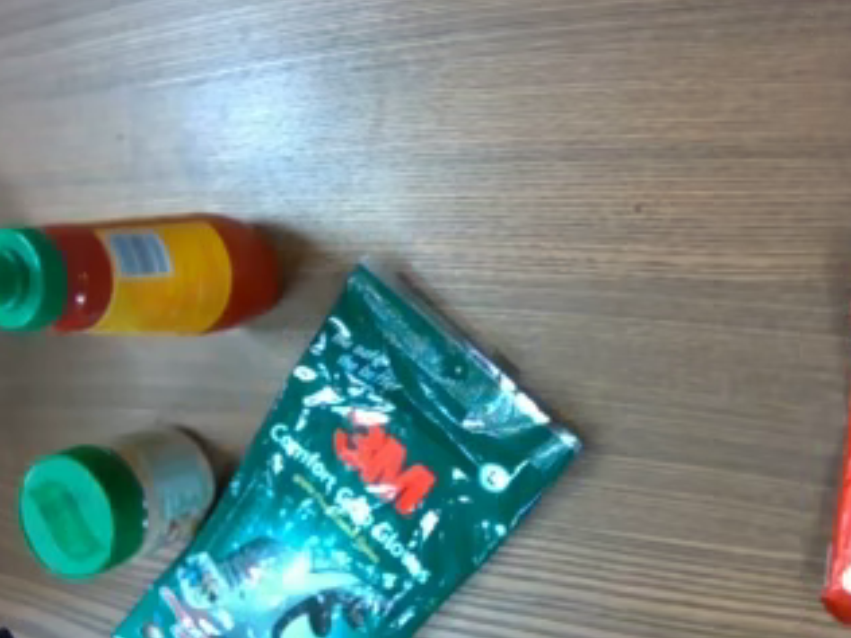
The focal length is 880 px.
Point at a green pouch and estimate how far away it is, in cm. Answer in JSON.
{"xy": [410, 453], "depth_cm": 43.2}
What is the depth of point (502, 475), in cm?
41.7
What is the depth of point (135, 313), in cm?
38.1
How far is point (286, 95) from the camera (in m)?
0.455
